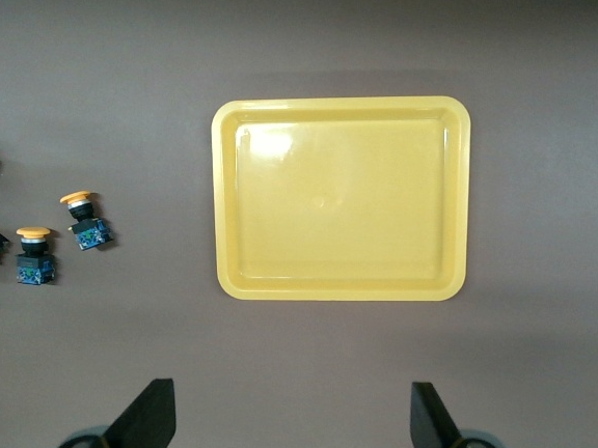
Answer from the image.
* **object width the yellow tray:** 13 inches
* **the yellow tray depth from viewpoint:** 22 inches
